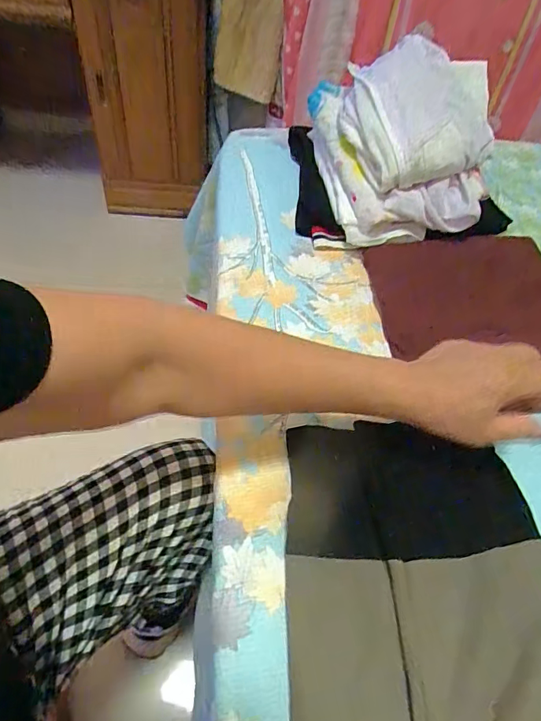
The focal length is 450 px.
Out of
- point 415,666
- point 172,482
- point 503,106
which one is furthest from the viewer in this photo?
point 503,106

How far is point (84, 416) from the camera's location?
287 mm

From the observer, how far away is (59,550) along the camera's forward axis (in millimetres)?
399

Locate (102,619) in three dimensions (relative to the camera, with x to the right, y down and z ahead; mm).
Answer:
(-152, 234, 411)

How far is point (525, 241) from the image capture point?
0.56 meters

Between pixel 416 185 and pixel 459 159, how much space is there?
0.172 ft

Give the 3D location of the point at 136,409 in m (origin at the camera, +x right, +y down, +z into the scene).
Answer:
(-0.089, 0.032, 0.300)

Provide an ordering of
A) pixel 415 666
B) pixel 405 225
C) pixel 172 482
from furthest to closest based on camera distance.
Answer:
pixel 405 225 → pixel 172 482 → pixel 415 666

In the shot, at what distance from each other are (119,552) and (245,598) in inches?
5.14

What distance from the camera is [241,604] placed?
0.35 meters

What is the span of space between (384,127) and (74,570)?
1.846ft

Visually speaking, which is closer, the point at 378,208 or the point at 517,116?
the point at 378,208

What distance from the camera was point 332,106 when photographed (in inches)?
23.55

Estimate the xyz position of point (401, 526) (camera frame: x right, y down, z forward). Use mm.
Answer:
(108, 136, 374)

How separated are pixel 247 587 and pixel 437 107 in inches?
21.57

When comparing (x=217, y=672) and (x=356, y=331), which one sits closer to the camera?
(x=217, y=672)

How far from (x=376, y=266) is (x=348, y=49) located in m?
0.93

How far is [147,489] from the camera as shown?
1.386ft

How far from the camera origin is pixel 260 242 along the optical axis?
0.58 meters

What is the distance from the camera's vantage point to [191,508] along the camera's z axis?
0.43 m

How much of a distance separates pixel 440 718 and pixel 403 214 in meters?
0.49

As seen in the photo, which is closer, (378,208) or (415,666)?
(415,666)

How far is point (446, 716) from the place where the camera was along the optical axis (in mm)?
289
